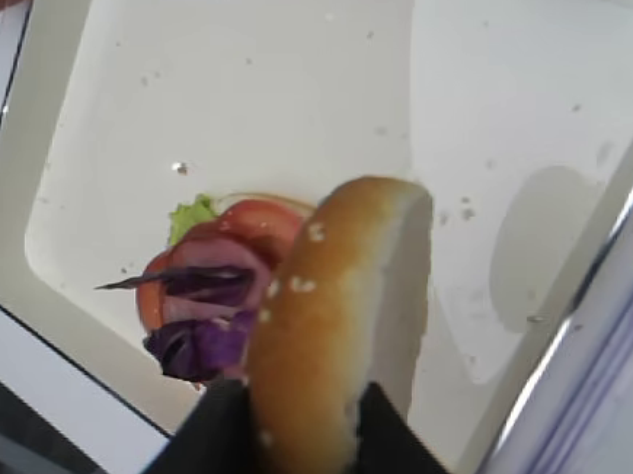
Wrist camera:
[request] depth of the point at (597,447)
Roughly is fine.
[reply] 24 cm
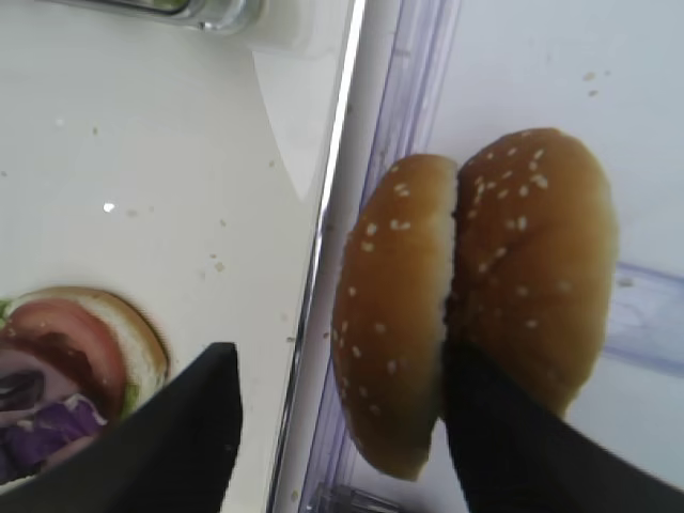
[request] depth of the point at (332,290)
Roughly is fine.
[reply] 21 cm
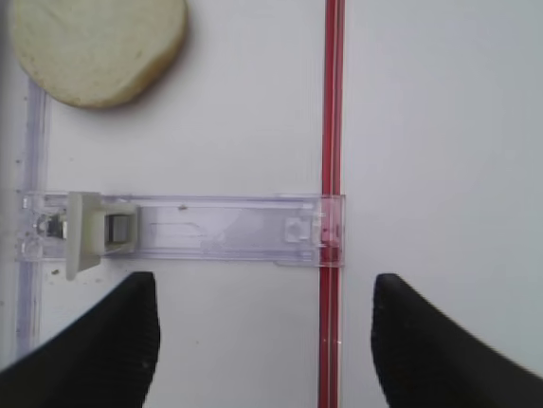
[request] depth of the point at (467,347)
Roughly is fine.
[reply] 8 cm
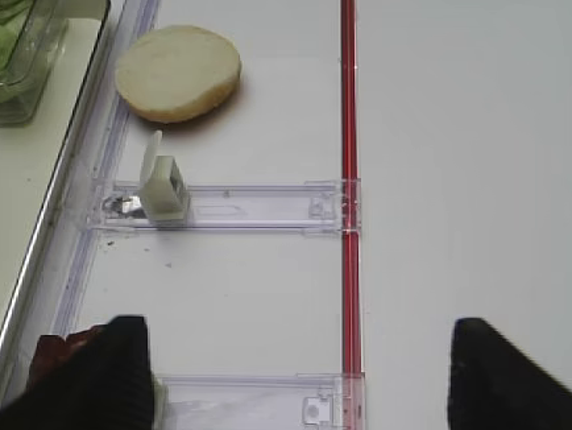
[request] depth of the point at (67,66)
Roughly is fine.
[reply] 49 cm
